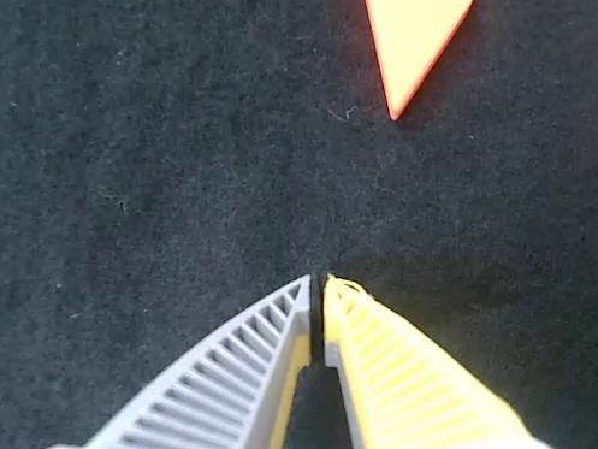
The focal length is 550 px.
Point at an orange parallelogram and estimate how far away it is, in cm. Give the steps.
Pixel: (412, 6)
Edges: (371, 23), (472, 2)
Apparent size = sqrt((472 - 371)^2 + (23 - 2)^2) = 103 px
Actual size: about 2.4 cm
Depth = focal length * actual size / apparent size = 550 * 2.4 / 103 = 12.8 cm
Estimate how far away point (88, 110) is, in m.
0.140
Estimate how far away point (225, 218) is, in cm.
13.6
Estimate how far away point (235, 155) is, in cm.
13.7
